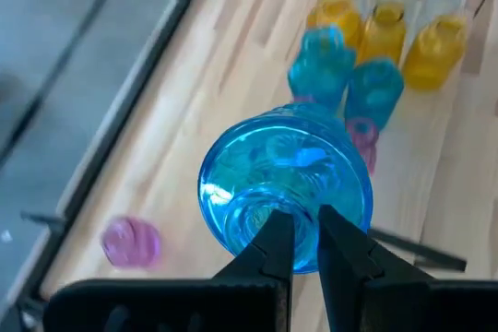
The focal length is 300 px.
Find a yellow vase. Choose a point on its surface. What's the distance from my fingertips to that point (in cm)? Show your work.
Where the fingertips would meet: pixel (308, 220), depth ≈ 11.0 cm
Yellow vase: pixel (437, 50), depth ≈ 35.9 cm
Ahead = object depth - fingertip depth = 35.9 - 11.0 = 24.9 cm
Right of the fingertips ≈ 18.0 cm
Down from the fingertips ≈ -16.3 cm
Straight-line distance = sqrt(ahead^2 + right^2 + down^2) = sqrt(24.9^2 + 18.0^2 + (-16.3)^2) = 34.8 cm
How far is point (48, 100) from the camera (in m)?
1.684
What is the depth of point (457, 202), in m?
0.418
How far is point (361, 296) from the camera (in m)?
0.065
